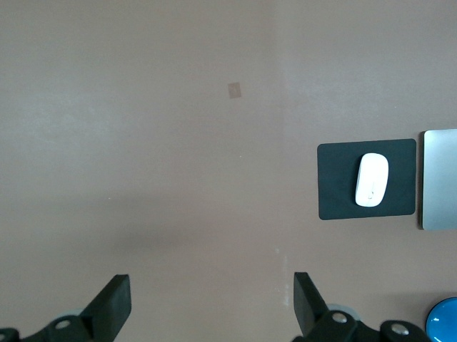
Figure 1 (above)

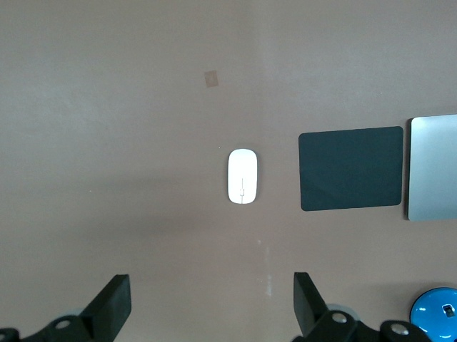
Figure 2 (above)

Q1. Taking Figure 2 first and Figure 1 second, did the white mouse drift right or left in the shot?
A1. right

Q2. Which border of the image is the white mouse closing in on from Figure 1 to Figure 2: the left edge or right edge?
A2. left edge

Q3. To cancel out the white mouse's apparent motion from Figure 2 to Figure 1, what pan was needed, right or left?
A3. right

